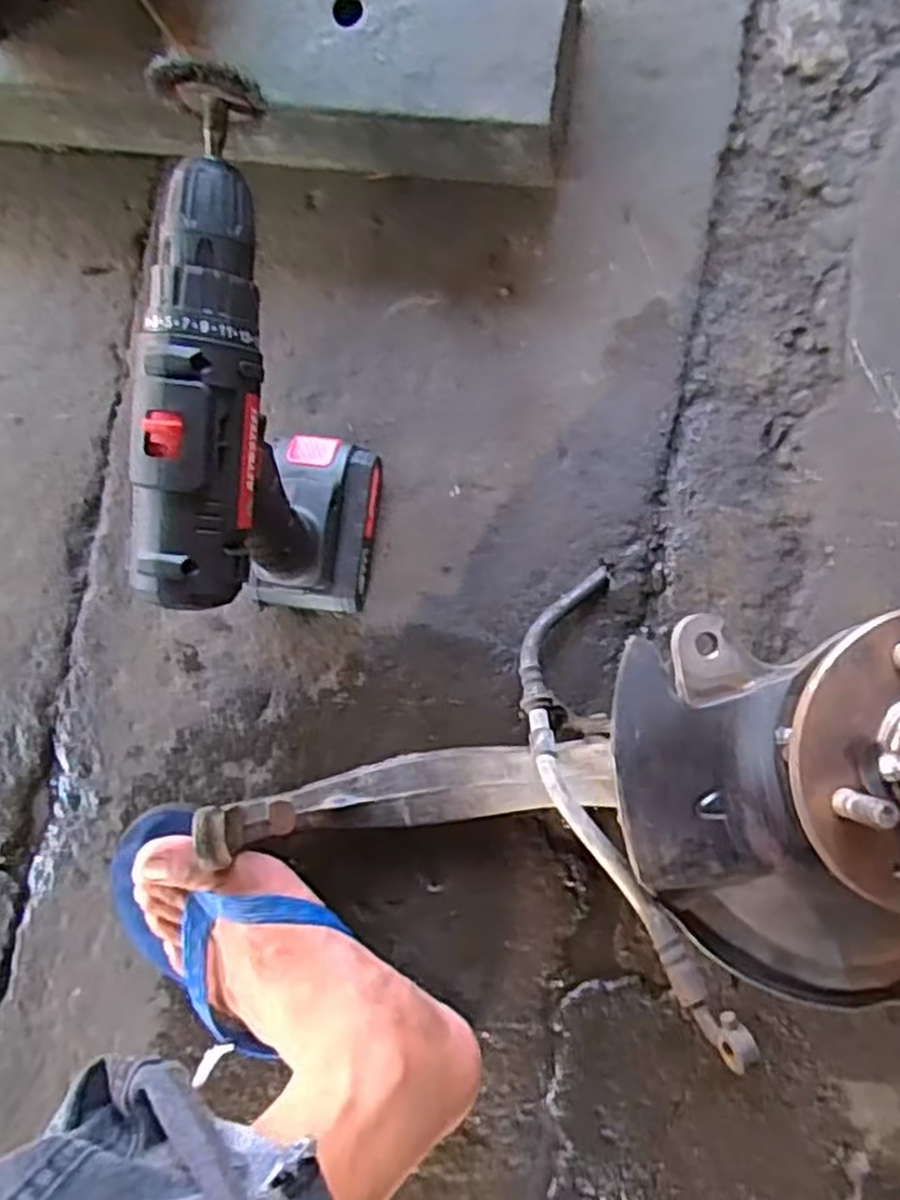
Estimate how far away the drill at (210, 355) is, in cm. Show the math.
Endpoints: (230, 68), (227, 605)
True span ≈ 28.0 cm
Apparent span = √((230 - 227)² + (605 - 68)²) = 537 px
Focal length ≈ 820 px
Distance = focal length · true span / apparent span = 820 · 28.0 / 537 = 42.8 cm
